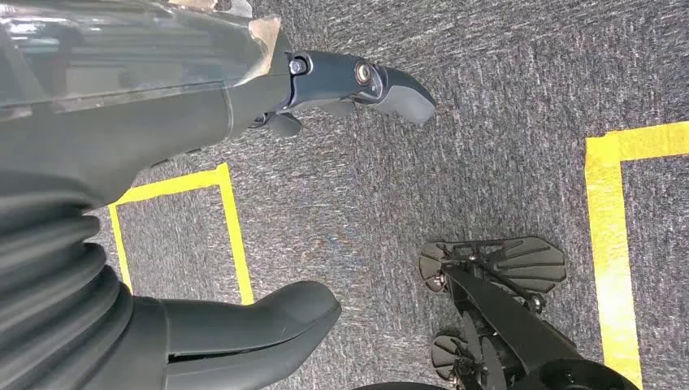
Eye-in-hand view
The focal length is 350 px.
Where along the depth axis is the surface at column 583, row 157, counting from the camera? about 49.2 cm
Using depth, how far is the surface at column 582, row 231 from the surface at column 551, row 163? about 10.8 cm
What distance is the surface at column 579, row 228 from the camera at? about 50.8 cm
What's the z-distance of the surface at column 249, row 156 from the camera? about 75.6 cm
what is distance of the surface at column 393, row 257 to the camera about 65.6 cm
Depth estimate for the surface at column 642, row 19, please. about 43.7 cm
